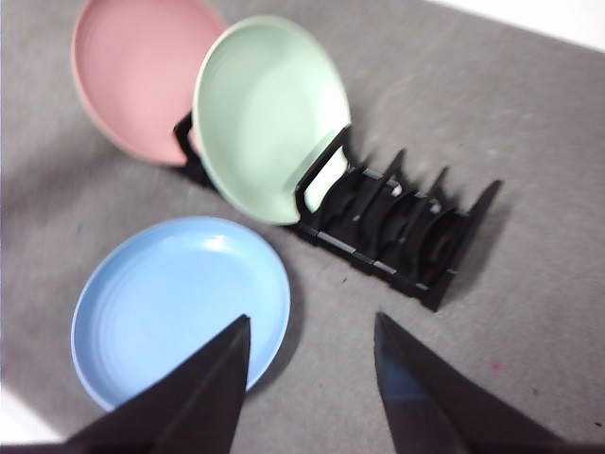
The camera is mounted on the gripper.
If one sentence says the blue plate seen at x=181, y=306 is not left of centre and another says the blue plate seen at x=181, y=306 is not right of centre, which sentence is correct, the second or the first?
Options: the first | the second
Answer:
the second
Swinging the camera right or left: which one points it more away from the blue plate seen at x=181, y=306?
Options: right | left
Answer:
right
